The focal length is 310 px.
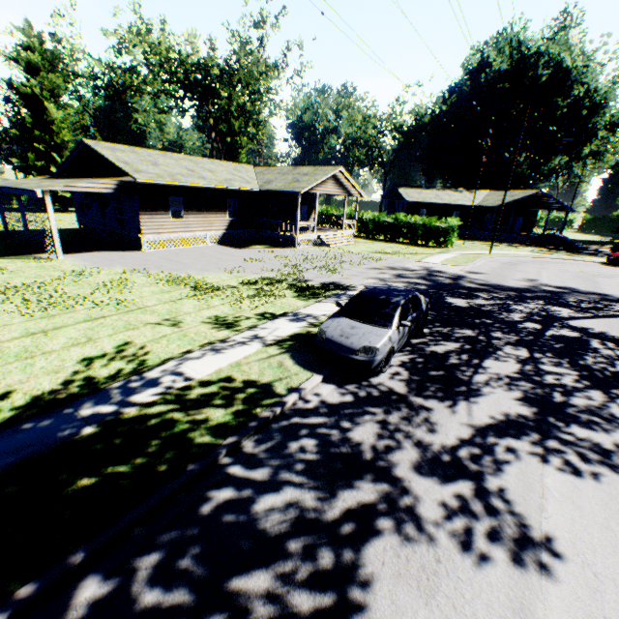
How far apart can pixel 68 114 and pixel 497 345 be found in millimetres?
54710

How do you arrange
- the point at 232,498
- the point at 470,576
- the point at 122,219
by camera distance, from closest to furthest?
the point at 470,576
the point at 232,498
the point at 122,219

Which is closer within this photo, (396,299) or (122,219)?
(396,299)

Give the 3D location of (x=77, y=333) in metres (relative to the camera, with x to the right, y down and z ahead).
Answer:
(-6.72, 0.69, 8.98)

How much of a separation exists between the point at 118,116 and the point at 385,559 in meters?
100

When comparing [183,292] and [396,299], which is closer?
[396,299]

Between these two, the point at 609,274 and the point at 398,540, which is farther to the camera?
the point at 609,274

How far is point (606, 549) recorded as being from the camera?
13.4 feet

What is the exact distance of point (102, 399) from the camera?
242 inches

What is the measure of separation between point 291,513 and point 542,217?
10004 centimetres

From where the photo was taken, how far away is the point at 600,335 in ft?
37.6

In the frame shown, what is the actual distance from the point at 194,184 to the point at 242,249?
5505 millimetres

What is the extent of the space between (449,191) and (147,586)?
53.7m

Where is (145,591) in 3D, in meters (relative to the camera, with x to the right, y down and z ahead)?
(-1.79, 3.07, 3.38)

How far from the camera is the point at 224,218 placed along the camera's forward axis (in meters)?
25.1

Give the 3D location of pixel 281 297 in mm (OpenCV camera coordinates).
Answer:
(-1186, -520, 13312)

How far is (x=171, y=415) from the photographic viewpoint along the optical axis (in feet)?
19.2

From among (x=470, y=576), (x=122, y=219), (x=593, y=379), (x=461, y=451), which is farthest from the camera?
(x=122, y=219)

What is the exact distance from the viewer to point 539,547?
406cm

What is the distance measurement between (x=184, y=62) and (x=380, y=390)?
5835cm

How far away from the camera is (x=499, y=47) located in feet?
152

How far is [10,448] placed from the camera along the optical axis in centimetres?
491

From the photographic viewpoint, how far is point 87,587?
3.38 metres
